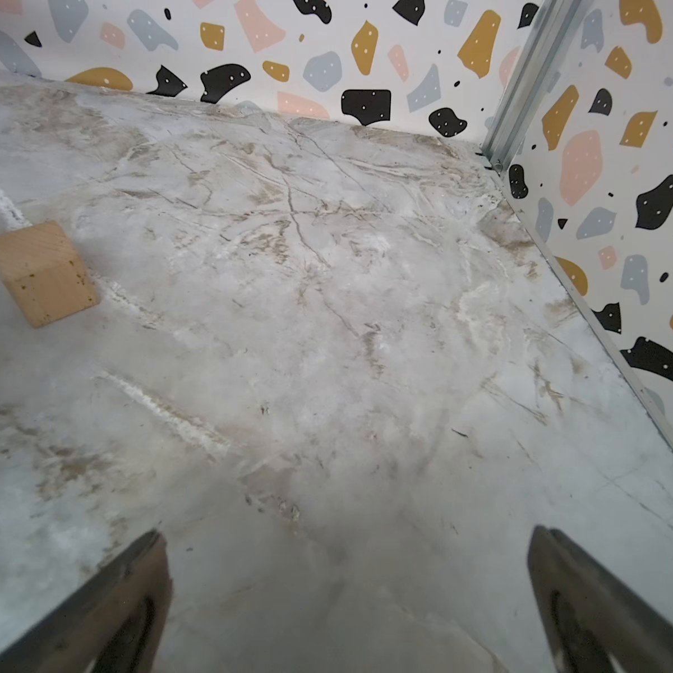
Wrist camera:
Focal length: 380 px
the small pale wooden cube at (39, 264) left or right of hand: Left.
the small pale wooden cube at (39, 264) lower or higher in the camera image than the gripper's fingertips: Higher.
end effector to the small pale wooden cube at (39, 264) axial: 9.6 cm.
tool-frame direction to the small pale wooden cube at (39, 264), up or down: Up.
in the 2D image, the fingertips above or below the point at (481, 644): Above.
